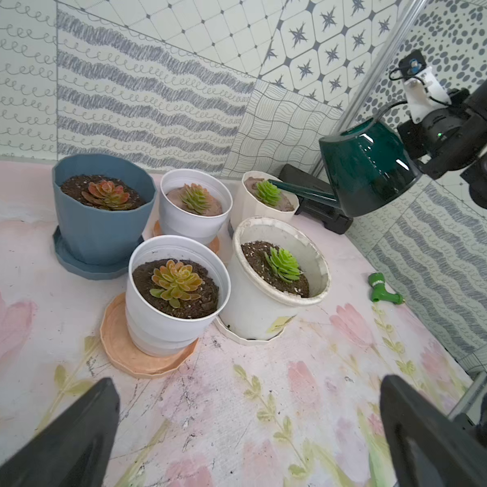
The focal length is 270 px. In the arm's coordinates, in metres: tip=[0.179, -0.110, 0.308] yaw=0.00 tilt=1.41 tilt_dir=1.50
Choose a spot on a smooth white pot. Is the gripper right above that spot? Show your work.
Smooth white pot: at (161, 333)
Where the gripper would land: below the picture
Error right in the picture ≈ -0.030 m
Error up in the picture ≈ 0.143 m
Picture right, in the arm's axes = (cos(yaw), sin(yaw)) = (cos(0.00), sin(0.00)) = (1.000, 0.000)
Picture up, in the arm's axes = (-sin(yaw), cos(yaw)) = (0.000, 1.000)
Move = error right × picture right + error up × picture up = -0.030 × (1.000, 0.000) + 0.143 × (0.000, 1.000) = (-0.030, 0.143) m
Target = tip + move = (0.179, -0.110) + (-0.030, 0.143) = (0.149, 0.033) m
Distance to move = √((-0.030)² + 0.143²) = 0.146 m
Lined up (within 0.02 m)? 0.146 ≥ 0.02, so no
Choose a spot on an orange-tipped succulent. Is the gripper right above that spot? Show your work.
Orange-tipped succulent: at (174, 276)
Where the gripper would land: below the picture
Error right in the picture ≈ -0.033 m
Error up in the picture ≈ 0.200 m
Picture right, in the arm's axes = (cos(yaw), sin(yaw)) = (cos(0.00), sin(0.00)) = (1.000, 0.000)
Picture up, in the arm's axes = (-sin(yaw), cos(yaw)) = (0.000, 1.000)
Move = error right × picture right + error up × picture up = -0.033 × (1.000, 0.000) + 0.200 × (0.000, 1.000) = (-0.033, 0.200) m
Target = tip + move = (0.179, -0.110) + (-0.033, 0.200) = (0.146, 0.090) m
Distance to move = √((-0.033)² + 0.200²) = 0.203 m
Lined up (within 0.02 m)? 0.203 ≥ 0.02, so no
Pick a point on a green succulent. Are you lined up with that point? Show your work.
Green succulent: at (283, 262)
Where the gripper would land: below the picture
Error right in the picture ≈ 0.123 m
Error up in the picture ≈ 0.281 m
Picture right, in the arm's axes = (cos(yaw), sin(yaw)) = (cos(0.00), sin(0.00)) = (1.000, 0.000)
Picture up, in the arm's axes = (-sin(yaw), cos(yaw)) = (0.000, 1.000)
Move = error right × picture right + error up × picture up = 0.123 × (1.000, 0.000) + 0.281 × (0.000, 1.000) = (0.123, 0.281) m
Target = tip + move = (0.179, -0.110) + (0.123, 0.281) = (0.302, 0.171) m
Distance to move = √(0.123² + 0.281²) = 0.307 m
Lined up (within 0.02 m)? 0.307 ≥ 0.02, so no
